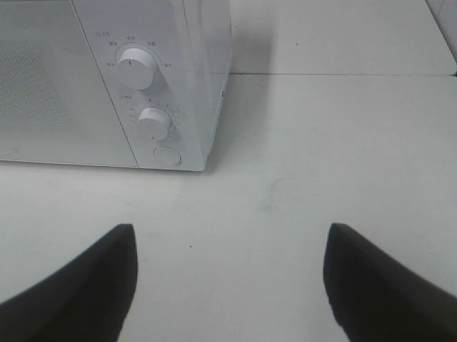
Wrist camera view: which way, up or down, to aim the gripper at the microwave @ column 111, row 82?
That's a move up.
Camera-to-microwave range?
That's 379 millimeters.
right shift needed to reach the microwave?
No.
